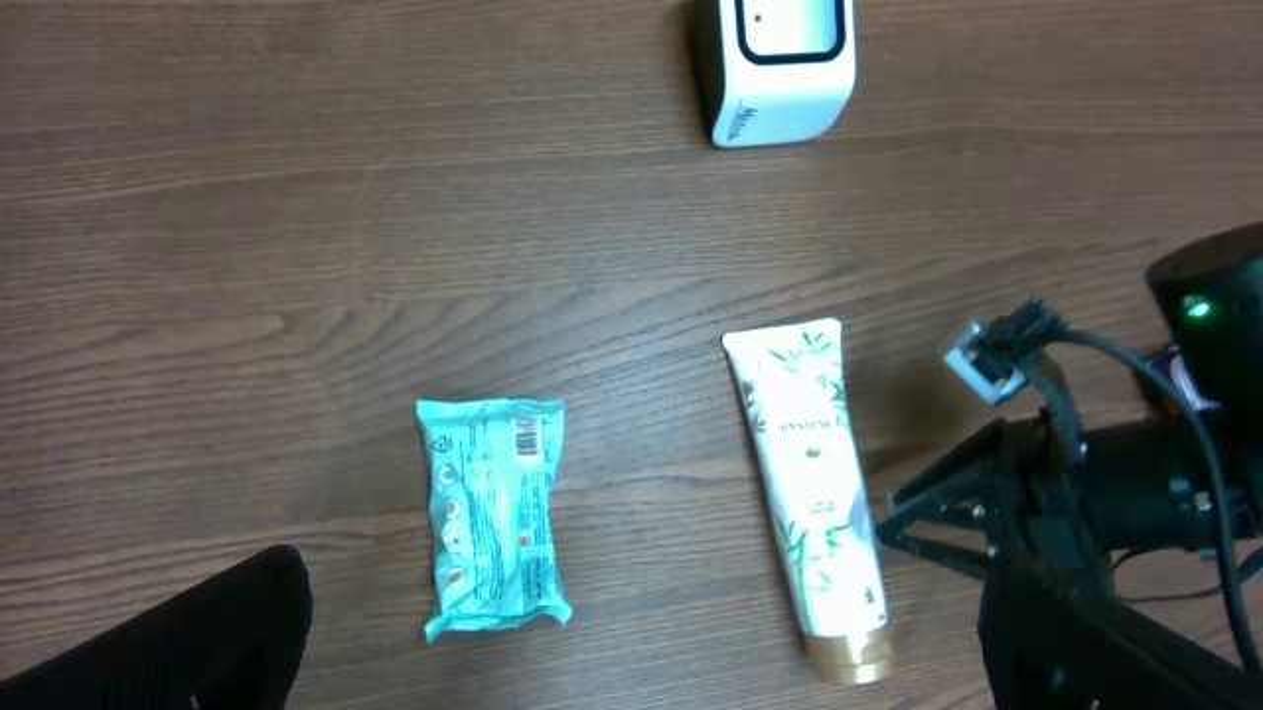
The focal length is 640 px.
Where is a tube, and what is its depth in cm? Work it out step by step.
Position in the image: (810, 492)
Edges: (768, 512), (865, 496)
Span in the image = √((865 - 768)² + (512 - 496)²) = 98 px
Physical span ≈ 6.1 cm
Depth = focal length × physical span / span in the image = 640 × 6.1 / 98 = 39.8 cm
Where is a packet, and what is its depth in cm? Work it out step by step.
Position in the image: (494, 517)
Edges: (490, 399), (497, 629)
Span in the image = √((497 - 490)² + (629 - 399)²) = 230 px
Physical span ≈ 12.8 cm
Depth = focal length × physical span / span in the image = 640 × 12.8 / 230 = 35.6 cm
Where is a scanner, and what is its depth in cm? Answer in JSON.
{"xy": [778, 58], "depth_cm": 39.1}
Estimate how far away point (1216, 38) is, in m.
0.554
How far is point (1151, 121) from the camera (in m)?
0.524
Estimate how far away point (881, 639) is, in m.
0.374
